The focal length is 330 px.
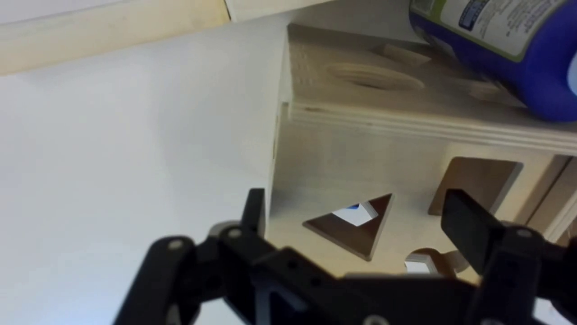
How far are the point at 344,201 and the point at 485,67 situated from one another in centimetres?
9.0

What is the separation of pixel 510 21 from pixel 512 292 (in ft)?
0.364

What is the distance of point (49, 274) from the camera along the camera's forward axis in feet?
1.212

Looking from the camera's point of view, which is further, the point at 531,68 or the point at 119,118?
the point at 119,118

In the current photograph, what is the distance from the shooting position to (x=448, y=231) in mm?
154

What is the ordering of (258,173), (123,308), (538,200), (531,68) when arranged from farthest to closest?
(258,173) → (538,200) → (531,68) → (123,308)

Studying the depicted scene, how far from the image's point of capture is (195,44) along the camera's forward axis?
0.238 metres

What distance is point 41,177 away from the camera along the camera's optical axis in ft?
0.979

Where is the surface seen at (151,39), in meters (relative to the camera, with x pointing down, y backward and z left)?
(-0.075, -0.199, 0.084)

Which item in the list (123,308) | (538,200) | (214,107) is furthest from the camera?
(214,107)

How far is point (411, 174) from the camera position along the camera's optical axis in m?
0.148

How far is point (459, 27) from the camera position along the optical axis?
0.169m

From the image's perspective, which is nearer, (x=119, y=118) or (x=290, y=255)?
(x=290, y=255)

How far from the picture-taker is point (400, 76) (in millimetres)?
168

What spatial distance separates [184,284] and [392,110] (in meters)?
0.094

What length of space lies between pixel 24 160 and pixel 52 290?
0.183m

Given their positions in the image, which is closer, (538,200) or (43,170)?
(538,200)

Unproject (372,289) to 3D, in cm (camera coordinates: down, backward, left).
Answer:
(3.4, -9.1, -2.2)

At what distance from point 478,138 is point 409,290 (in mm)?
73

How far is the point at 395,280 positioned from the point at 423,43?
20.6cm

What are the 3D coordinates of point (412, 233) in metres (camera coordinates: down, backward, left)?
(0.036, -0.173, -0.063)

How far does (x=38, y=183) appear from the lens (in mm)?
302

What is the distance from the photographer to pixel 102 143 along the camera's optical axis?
281 mm
